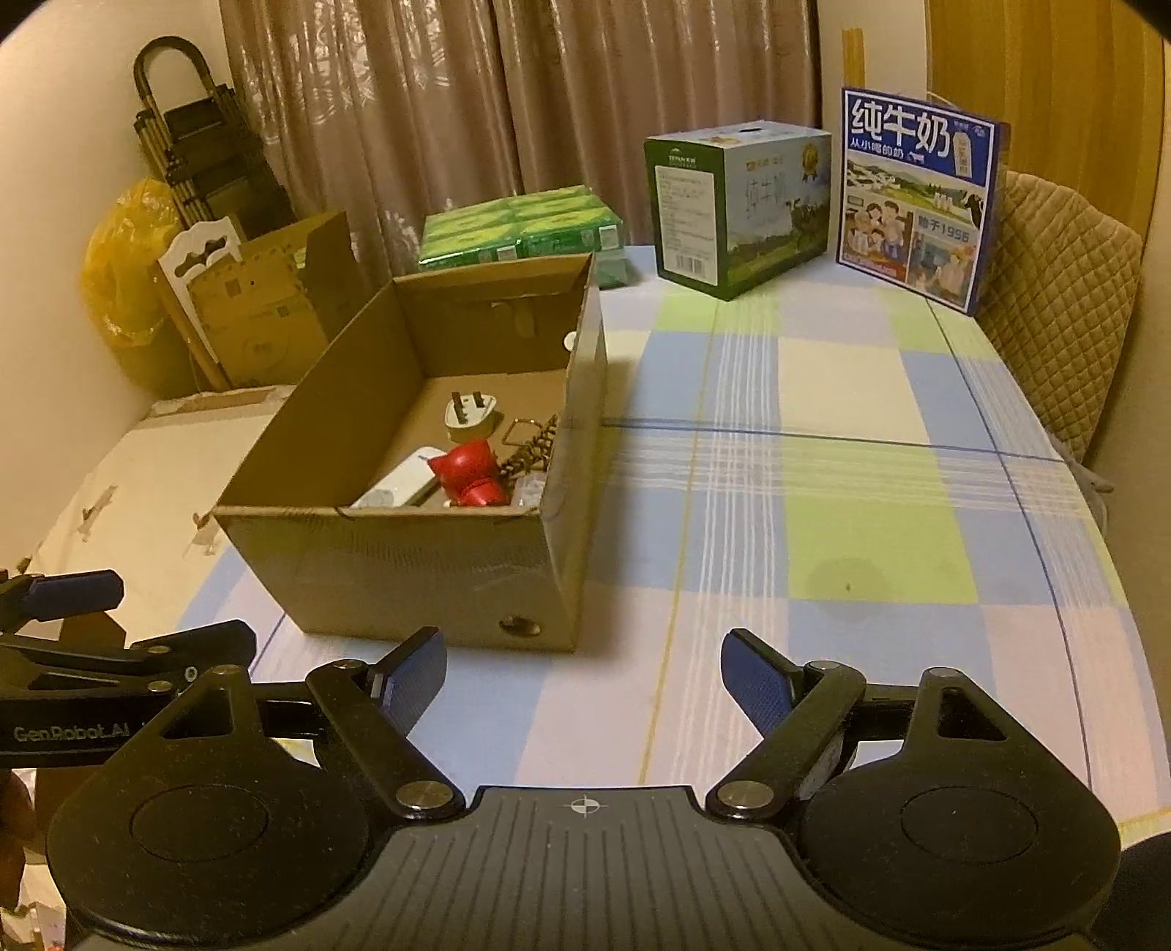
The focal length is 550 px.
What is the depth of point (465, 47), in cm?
115.8
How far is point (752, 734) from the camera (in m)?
0.281
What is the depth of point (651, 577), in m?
0.370
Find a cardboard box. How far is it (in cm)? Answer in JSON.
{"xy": [494, 576], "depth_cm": 28.0}
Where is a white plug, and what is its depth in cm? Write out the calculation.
Pixel: (469, 418)
Endpoints: (444, 418), (496, 416)
Apparent size = √((496 − 444)² + (418 − 416)²) = 52 px
Physical size ≈ 4.9 cm
Depth = focal length × physical size ÷ apparent size = 550 × 4.9 ÷ 52 = 51.8 cm
